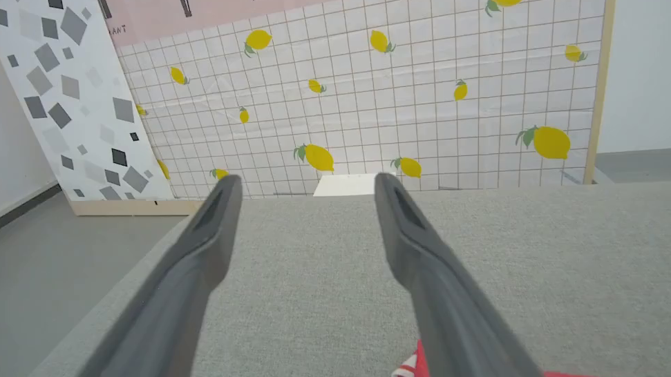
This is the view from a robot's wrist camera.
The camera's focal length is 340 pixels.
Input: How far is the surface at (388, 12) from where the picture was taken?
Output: 79.7 centimeters
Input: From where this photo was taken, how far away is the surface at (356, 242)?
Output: 38.6 centimeters
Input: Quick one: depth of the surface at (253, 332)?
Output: 30.0 centimeters
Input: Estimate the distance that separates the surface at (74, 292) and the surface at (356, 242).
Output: 105.6 centimeters
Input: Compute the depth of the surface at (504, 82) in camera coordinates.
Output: 84.3 centimeters
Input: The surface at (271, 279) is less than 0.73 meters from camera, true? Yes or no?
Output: yes
